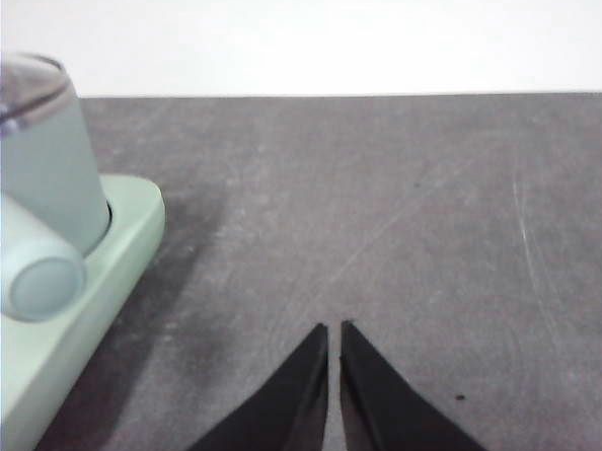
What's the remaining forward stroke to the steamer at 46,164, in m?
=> 0.123 meters
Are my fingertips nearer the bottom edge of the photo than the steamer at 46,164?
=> yes
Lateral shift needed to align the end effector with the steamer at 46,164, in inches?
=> left: 5.7 inches
